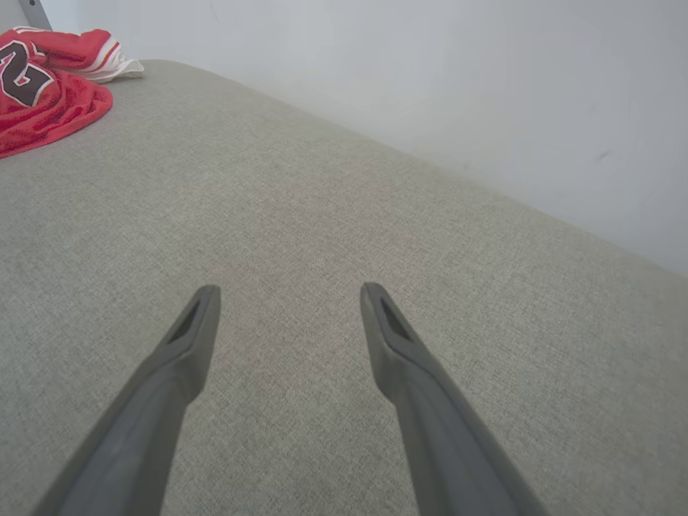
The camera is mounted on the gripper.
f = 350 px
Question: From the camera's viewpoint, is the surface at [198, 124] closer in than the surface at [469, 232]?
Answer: no

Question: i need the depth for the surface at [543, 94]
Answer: 15.1 in

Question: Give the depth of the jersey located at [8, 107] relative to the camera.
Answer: 11.7 in

